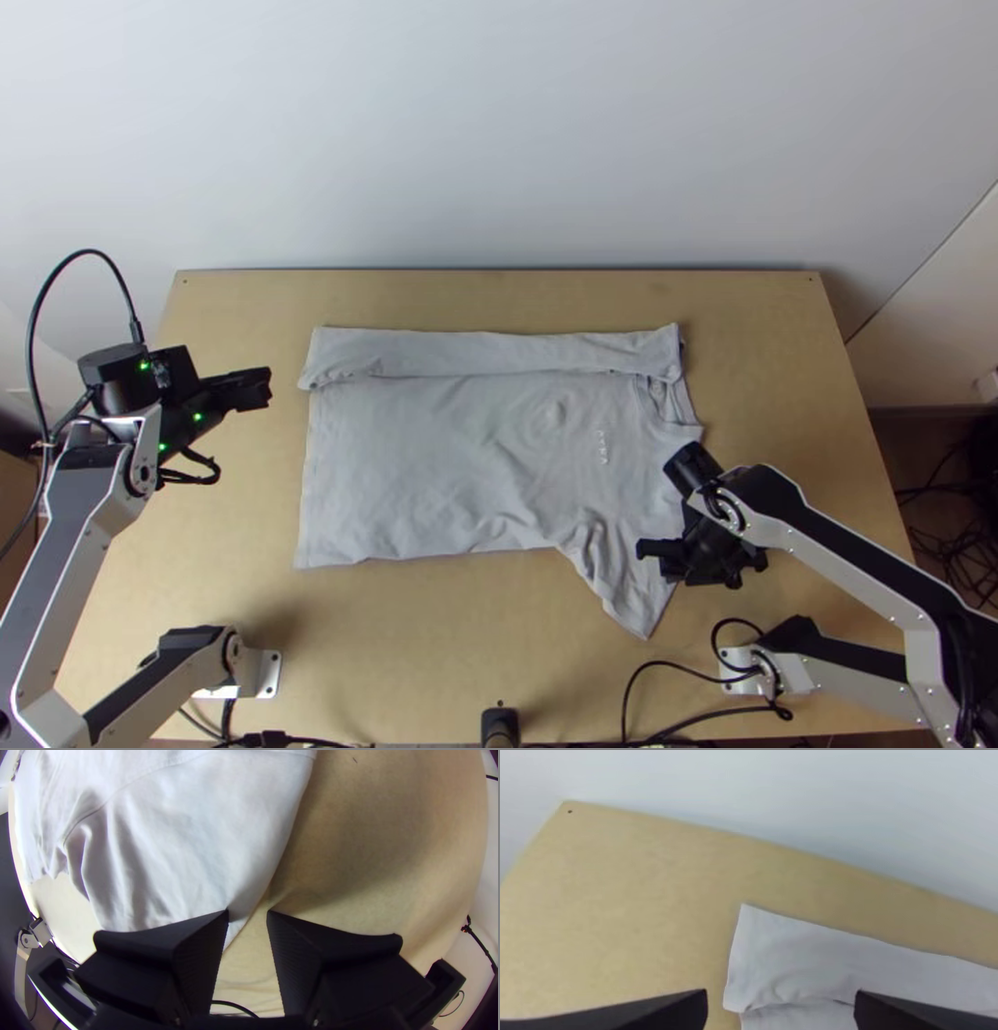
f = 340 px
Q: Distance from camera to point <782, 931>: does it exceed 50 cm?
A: no
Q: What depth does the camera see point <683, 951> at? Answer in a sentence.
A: Point <683, 951> has a depth from the camera of 33.1 cm.
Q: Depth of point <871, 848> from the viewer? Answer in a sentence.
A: The distance from the camera to point <871, 848> is 49.9 cm.
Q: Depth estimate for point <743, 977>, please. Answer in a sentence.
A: Relative to the camera, point <743, 977> sits at a depth of 32.5 cm.
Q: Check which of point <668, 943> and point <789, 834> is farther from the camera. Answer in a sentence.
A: Of point <668, 943> and point <789, 834>, the one farther from the camera is point <789, 834>.
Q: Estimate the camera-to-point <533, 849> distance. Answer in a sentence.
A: Point <533, 849> has a depth from the camera of 36.7 cm.
